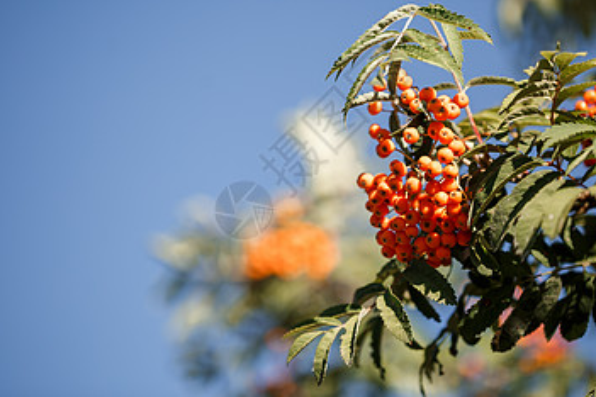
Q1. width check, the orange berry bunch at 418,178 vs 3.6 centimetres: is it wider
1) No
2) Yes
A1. 2) Yes

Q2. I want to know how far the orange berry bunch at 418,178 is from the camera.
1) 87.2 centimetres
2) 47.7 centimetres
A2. 2) 47.7 centimetres

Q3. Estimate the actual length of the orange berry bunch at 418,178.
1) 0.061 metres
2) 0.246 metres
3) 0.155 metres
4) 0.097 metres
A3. 4) 0.097 metres

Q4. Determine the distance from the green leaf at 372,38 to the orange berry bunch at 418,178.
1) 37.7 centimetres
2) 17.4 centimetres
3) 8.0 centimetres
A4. 3) 8.0 centimetres

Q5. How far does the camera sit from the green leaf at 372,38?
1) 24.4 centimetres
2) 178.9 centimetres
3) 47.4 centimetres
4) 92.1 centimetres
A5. 3) 47.4 centimetres

